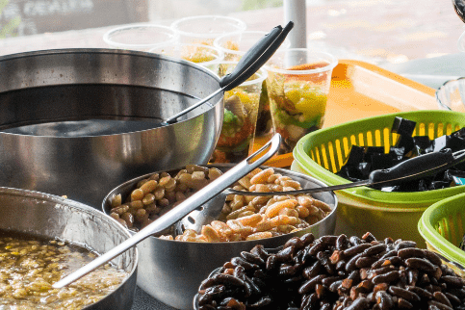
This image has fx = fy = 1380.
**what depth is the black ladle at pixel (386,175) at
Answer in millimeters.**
The camera is 1246 mm from the black ladle at pixel (386,175).

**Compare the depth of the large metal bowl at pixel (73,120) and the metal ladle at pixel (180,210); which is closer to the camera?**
The closer one is the metal ladle.

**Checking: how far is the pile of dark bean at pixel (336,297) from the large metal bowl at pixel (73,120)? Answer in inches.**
Looks like 17.8 in.

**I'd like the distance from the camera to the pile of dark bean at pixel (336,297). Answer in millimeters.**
It's 1025 mm away.

